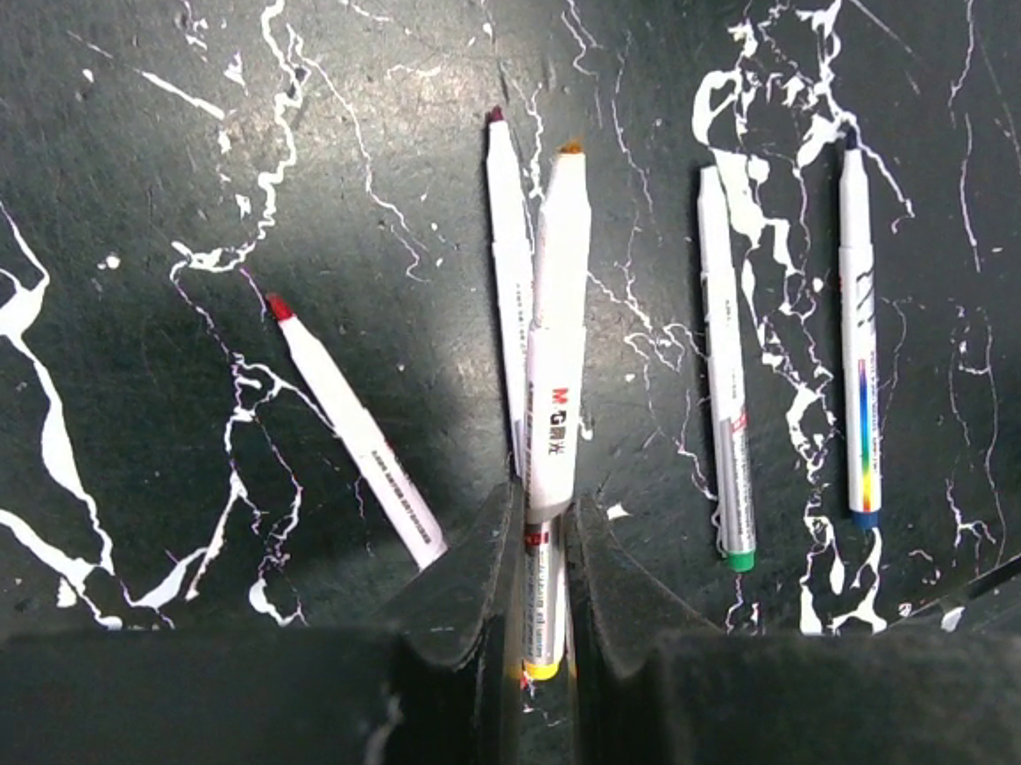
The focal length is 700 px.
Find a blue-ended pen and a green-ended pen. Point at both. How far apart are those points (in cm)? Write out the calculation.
Blue-ended pen: at (859, 339), depth ~ 22.5 cm
Green-ended pen: at (724, 383), depth ~ 21.2 cm
Offset across the image ~ 5.0 cm
Depth offset = 22.5 - 21.2 = 1.3 cm
Total distance = sqrt(offset across the image**2 + depth offset**2) = sqrt(5.0**2 + 1.3**2) = 5.2 cm
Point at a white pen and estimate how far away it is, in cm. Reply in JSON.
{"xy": [560, 321], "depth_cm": 11.4}
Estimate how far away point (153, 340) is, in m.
0.164
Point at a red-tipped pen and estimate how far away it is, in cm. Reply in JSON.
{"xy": [354, 427], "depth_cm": 17.9}
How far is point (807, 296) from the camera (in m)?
0.224
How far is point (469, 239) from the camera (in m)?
0.184
